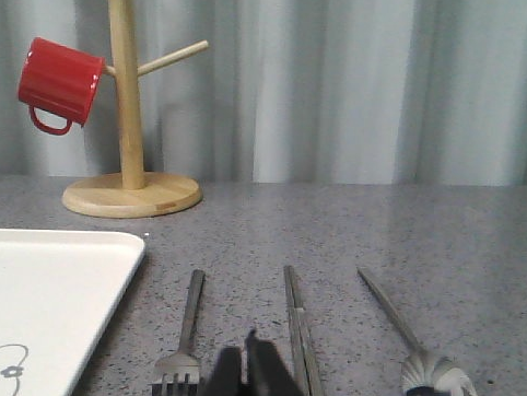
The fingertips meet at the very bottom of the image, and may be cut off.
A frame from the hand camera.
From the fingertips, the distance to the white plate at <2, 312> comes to 28.5 cm.
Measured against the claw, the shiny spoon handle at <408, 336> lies right.
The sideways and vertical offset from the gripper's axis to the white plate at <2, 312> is 15.8 cm to the left and 9.9 cm down.
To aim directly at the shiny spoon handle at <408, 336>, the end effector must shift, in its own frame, down.
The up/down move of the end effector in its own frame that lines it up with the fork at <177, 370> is 9.8 cm down.
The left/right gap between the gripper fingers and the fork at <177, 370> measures 3.7 cm to the left.
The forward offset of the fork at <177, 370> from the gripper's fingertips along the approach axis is 14.8 cm.
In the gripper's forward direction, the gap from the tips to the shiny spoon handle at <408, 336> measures 19.2 cm.
